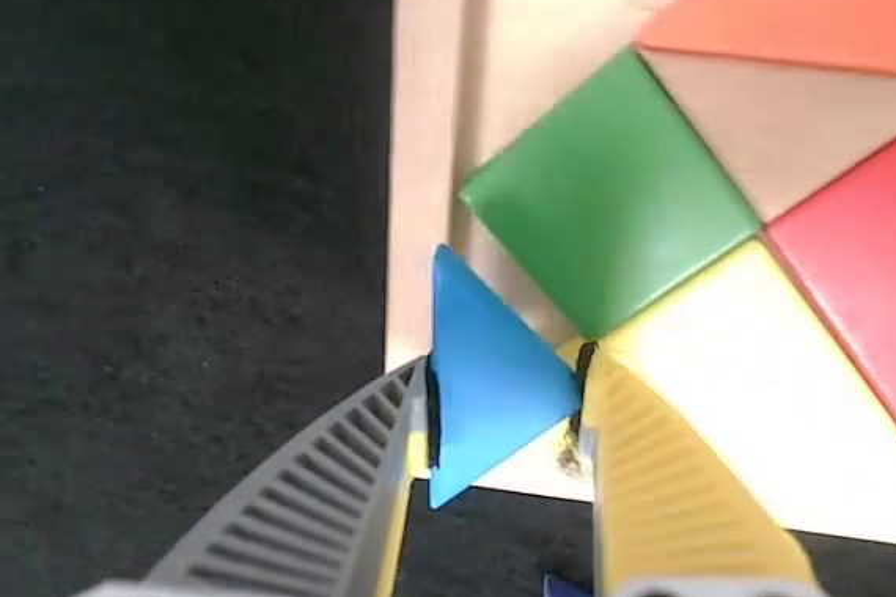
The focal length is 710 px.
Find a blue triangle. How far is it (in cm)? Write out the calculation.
Location: (508, 388)
Edge pixels: (437, 377), (574, 377)
Apparent size = 574 - 437 = 137 px
Actual size: about 2.3 cm
Depth = focal length * actual size / apparent size = 710 * 2.3 / 137 = 11.9 cm
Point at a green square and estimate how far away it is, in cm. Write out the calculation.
Location: (609, 200)
Edge pixels: (530, 273), (696, 134)
Apparent size = sqrt((696 - 530)^2 + (273 - 134)^2) = 217 px
Actual size: about 3.6 cm
Depth = focal length * actual size / apparent size = 710 * 3.6 / 217 = 11.8 cm
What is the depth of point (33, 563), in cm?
17.8
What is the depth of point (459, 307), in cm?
11.1
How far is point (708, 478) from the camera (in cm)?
9.6
